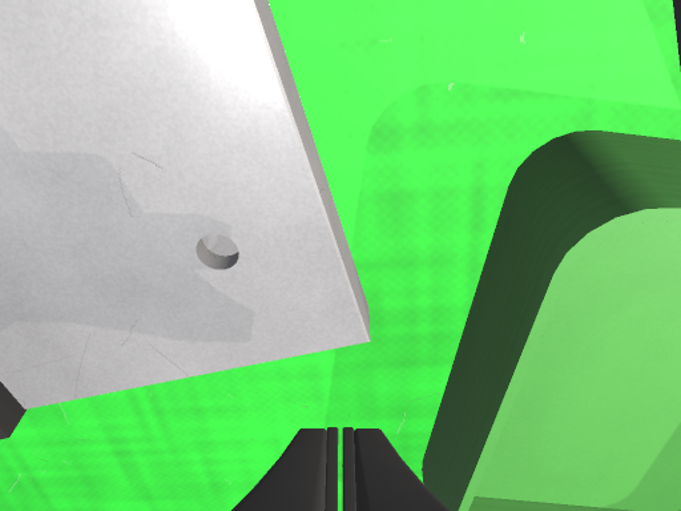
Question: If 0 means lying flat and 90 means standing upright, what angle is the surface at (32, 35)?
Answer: 0 degrees

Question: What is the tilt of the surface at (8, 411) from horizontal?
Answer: 90 degrees

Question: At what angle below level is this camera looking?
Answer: 56 degrees

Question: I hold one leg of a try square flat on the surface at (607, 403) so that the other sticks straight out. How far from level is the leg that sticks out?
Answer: 90 degrees

